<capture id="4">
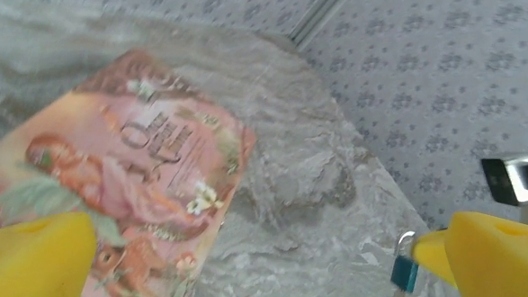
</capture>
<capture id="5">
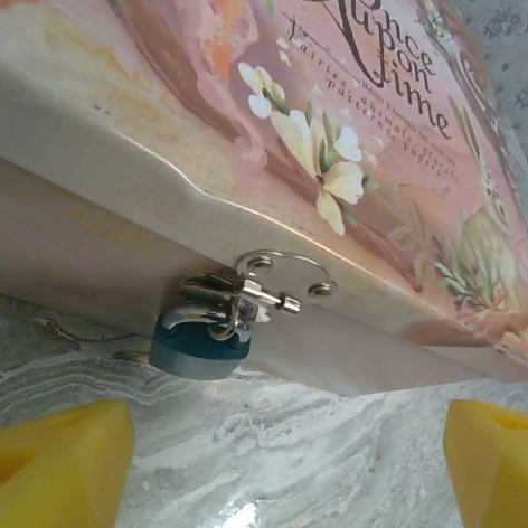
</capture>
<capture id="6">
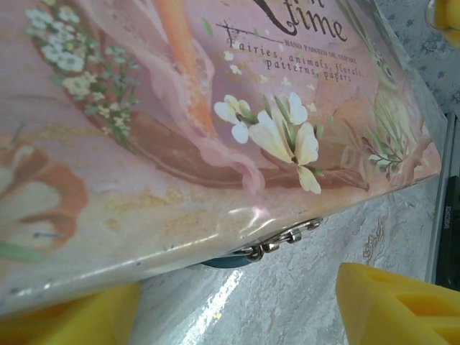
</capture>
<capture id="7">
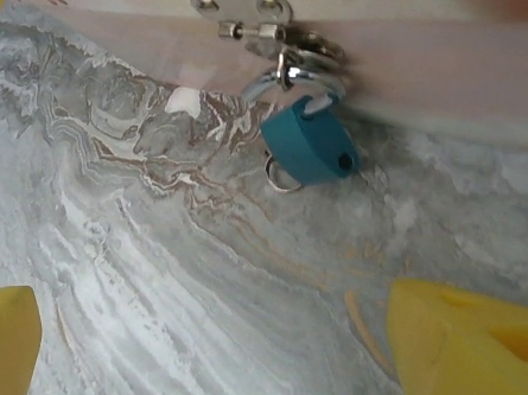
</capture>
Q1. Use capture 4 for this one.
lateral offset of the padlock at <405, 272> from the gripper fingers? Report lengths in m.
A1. right 0.116

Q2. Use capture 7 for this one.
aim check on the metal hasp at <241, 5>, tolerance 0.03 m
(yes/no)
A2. No.

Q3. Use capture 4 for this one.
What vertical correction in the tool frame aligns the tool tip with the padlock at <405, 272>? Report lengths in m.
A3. down 0.187

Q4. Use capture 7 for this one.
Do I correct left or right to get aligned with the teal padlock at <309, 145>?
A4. right

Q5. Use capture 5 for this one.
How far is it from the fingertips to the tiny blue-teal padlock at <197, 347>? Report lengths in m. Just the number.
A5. 0.032

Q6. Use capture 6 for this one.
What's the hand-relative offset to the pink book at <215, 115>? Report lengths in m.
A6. left 0.005 / up 0.056 / back 0.004

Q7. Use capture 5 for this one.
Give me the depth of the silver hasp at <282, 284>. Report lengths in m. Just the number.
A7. 0.087

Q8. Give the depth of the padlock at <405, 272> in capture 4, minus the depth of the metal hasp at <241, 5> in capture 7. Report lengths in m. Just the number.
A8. 0.206

